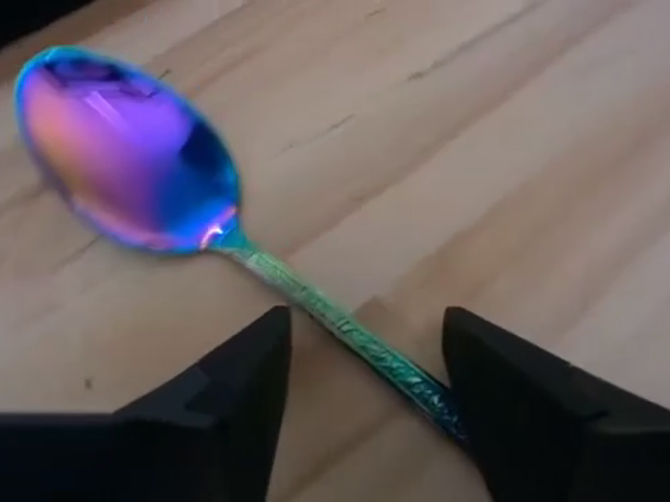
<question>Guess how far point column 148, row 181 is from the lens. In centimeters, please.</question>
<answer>10.0 centimeters</answer>
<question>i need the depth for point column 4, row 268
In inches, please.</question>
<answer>4.2 inches</answer>
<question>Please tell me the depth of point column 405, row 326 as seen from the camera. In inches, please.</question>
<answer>3.9 inches</answer>
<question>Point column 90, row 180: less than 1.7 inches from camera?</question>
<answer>no</answer>
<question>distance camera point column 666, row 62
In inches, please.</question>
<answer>4.7 inches</answer>
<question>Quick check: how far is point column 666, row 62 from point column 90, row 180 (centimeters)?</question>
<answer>14.7 centimeters</answer>
